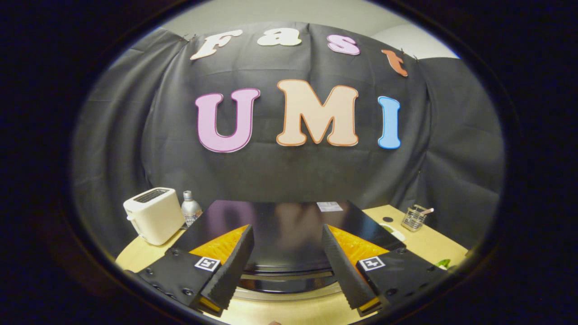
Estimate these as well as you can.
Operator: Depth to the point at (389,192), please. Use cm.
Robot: Around 69.8 cm.
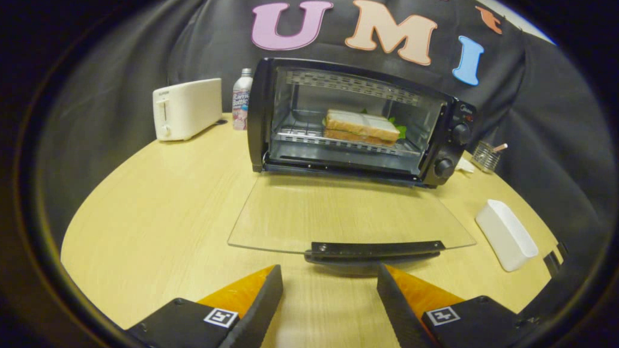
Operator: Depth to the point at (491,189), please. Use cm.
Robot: Around 37.8 cm.
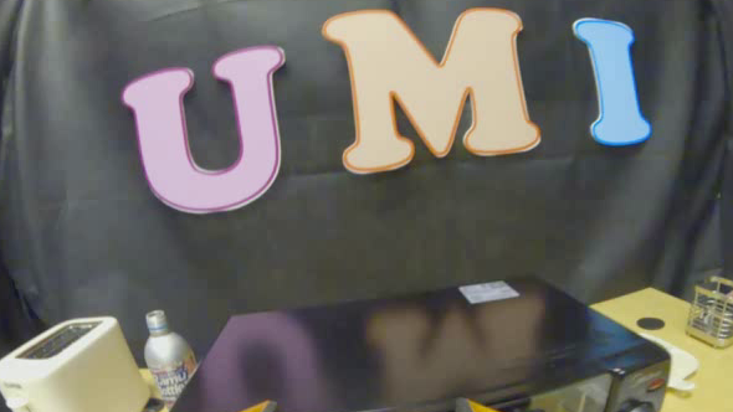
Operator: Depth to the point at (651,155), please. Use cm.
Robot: Around 71.9 cm.
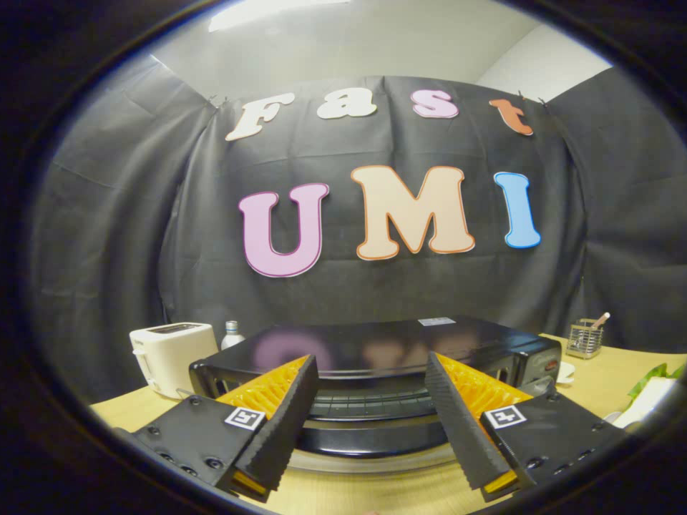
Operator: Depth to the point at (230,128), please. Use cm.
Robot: Around 82.2 cm.
